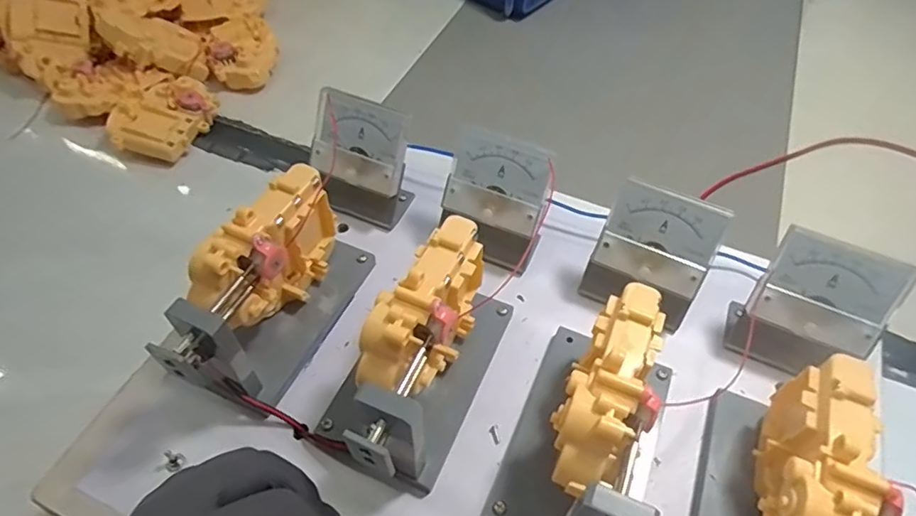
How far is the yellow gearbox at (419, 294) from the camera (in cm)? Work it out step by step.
Edges: (471, 220), (383, 389)
Actual span ≈ 10.1 cm
Span in pixels = √((471 − 383)² + (389 − 220)²) = 191 px
Focal length ≈ 570 px
Distance = focal length × actual span ÷ span in pixels = 570 × 10.1 ÷ 191 = 30.1 cm
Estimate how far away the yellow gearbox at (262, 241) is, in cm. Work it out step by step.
Edges: (186, 299), (320, 174)
Actual span ≈ 10.2 cm
Span in pixels = √((320 − 186)² + (299 − 174)²) = 183 px
Distance = focal length × actual span ÷ span in pixels = 570 × 10.2 ÷ 183 = 31.8 cm
